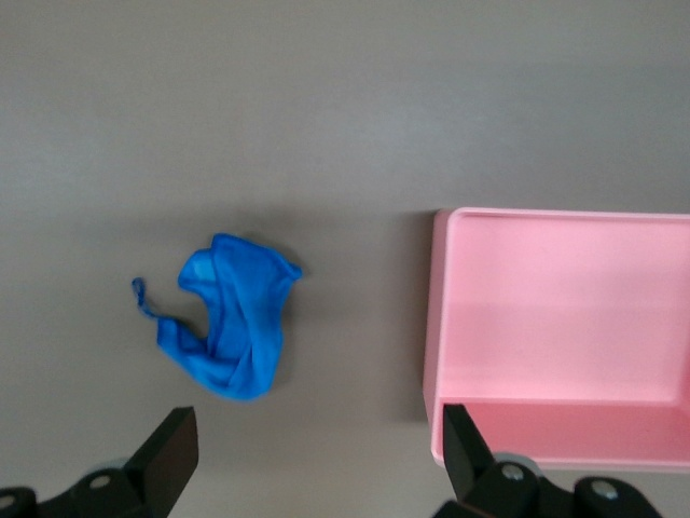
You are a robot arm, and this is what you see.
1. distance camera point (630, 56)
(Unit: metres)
Estimated at 0.416 m.
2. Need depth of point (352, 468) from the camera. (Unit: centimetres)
Approximately 51.2 cm.
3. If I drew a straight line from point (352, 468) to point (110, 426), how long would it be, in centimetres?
About 29.8 cm apart.
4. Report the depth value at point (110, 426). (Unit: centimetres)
About 50.1 cm.
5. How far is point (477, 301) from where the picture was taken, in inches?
Its depth is about 18.2 in.
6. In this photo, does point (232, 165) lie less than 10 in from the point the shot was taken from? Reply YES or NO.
NO
